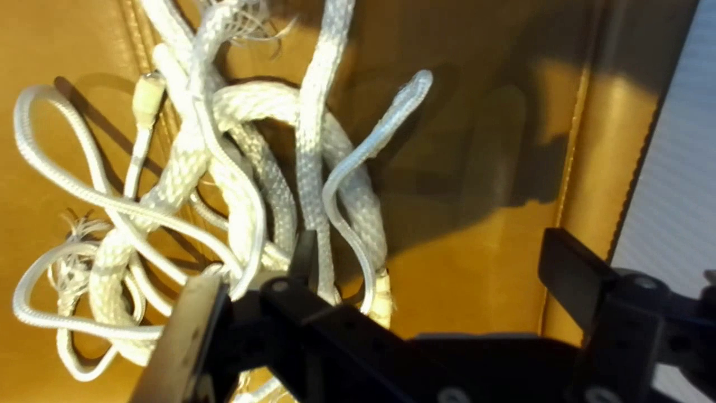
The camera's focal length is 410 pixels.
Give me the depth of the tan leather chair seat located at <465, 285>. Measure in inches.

9.9 inches

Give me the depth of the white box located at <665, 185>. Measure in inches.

7.0 inches

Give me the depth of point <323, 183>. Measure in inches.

8.2 inches

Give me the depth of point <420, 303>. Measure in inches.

10.1 inches

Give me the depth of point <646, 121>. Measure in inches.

7.6 inches

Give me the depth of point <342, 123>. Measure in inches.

8.5 inches

